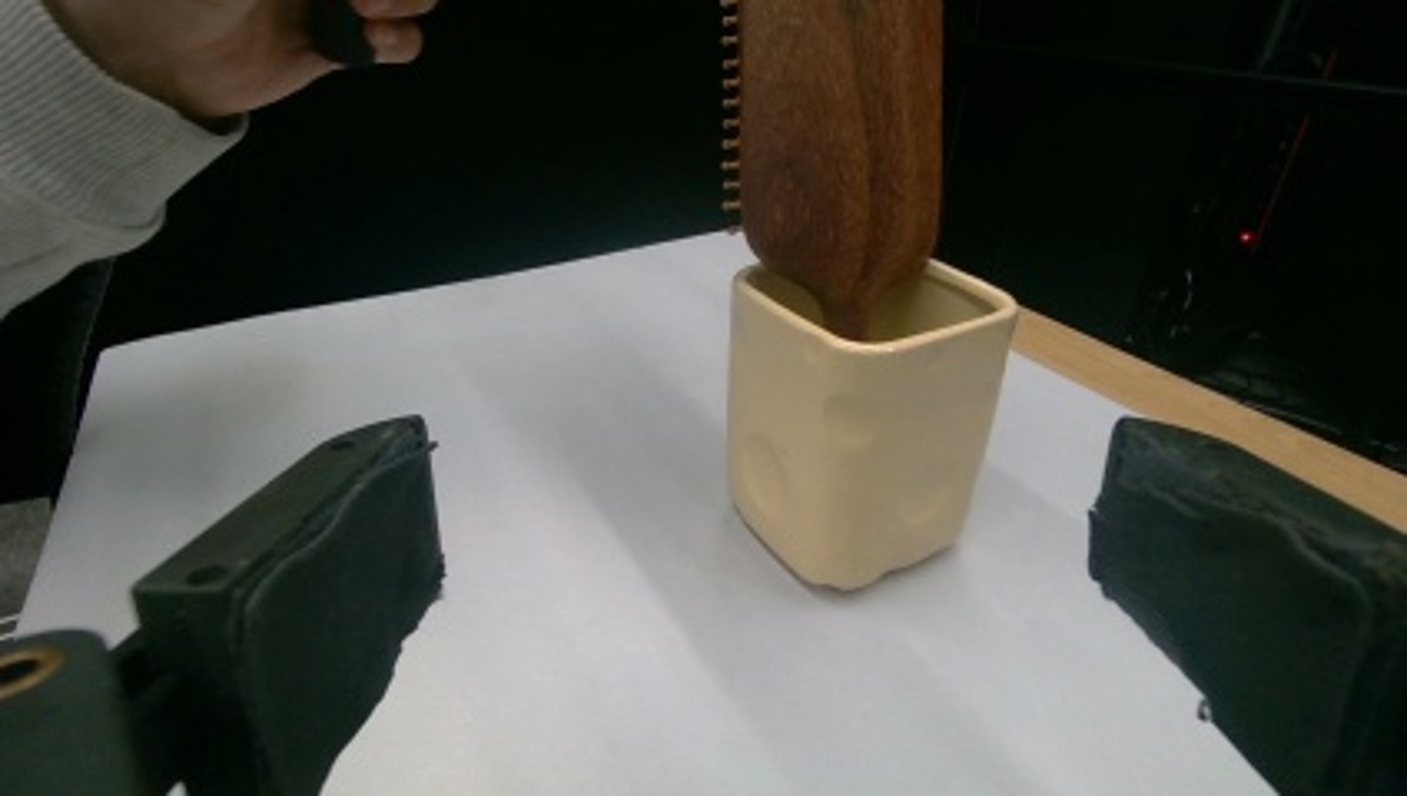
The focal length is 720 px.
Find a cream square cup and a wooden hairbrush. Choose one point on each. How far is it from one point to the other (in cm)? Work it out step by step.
Cream square cup: at (857, 416), depth ≈ 23.1 cm
Wooden hairbrush: at (834, 61), depth ≈ 23.2 cm
Offset across the image ≈ 11.5 cm
Depth offset = 23.2 - 23.1 = 0.1 cm
Straight-line distance = sqrt(offset across the image^2 + depth offset^2) = sqrt(11.5^2 + 0.1^2) = 11.5 cm
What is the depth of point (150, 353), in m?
0.45
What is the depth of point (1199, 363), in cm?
165.8
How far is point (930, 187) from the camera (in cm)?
25.6
